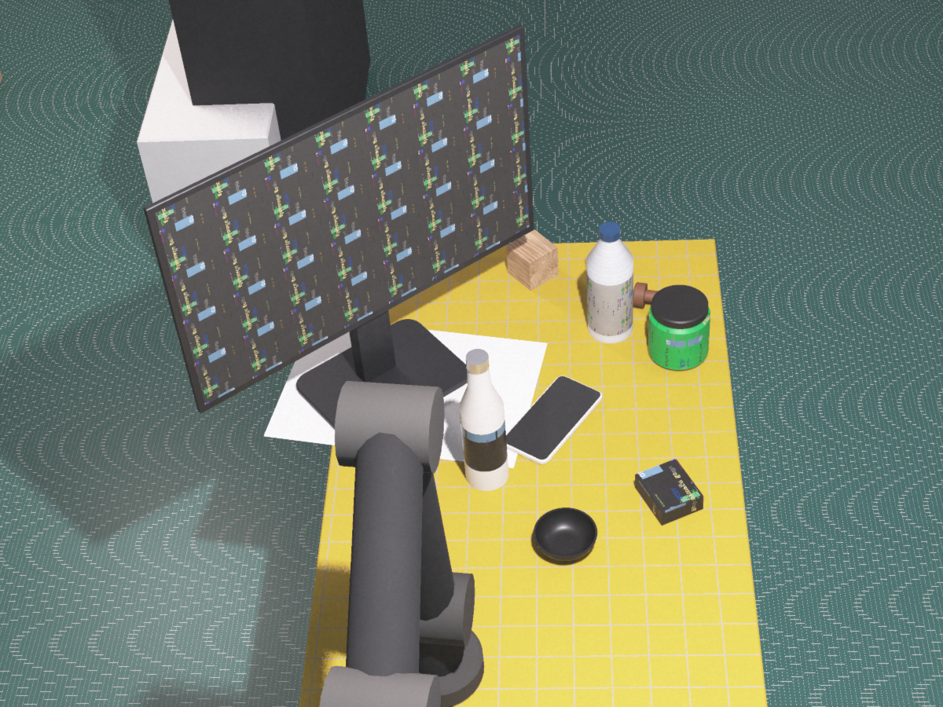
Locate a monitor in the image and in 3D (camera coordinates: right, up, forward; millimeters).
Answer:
(350,232), at (-162, 162, 2157)

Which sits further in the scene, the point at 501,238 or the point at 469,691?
the point at 501,238

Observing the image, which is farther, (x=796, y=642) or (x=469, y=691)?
(x=796, y=642)

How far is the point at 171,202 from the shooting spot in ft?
6.36

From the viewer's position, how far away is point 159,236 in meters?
1.96

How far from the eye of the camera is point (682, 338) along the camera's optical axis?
2.31m

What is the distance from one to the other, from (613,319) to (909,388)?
3.432 ft

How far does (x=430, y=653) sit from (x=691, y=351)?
65.0 cm

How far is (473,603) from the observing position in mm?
1949

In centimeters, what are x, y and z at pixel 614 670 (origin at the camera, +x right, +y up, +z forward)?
(17.7, -39.3, 200.1)

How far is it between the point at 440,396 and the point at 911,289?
200.4cm

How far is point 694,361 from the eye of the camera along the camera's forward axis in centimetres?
234.6

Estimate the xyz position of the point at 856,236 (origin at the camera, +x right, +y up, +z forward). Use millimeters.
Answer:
(836, 254, 3508)

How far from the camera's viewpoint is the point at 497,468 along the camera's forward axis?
219.4 cm

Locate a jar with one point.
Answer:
(679, 327)

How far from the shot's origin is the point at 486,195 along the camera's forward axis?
228.8 cm

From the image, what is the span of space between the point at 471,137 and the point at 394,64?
193.8 cm

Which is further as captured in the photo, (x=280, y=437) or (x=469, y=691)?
(x=280, y=437)

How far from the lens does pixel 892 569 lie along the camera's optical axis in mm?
2874
